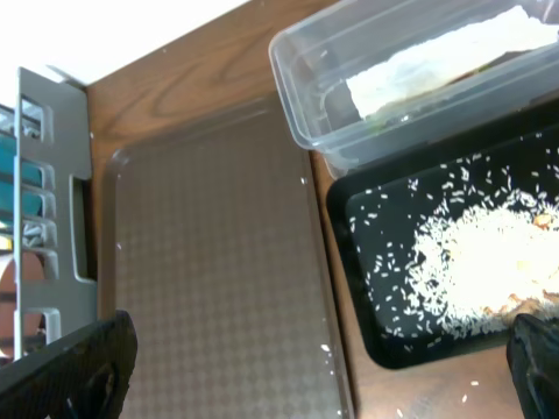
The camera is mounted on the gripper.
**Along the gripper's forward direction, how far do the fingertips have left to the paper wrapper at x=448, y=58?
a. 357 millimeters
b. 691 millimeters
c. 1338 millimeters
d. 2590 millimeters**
a

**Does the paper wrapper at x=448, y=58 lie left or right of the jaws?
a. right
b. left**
a

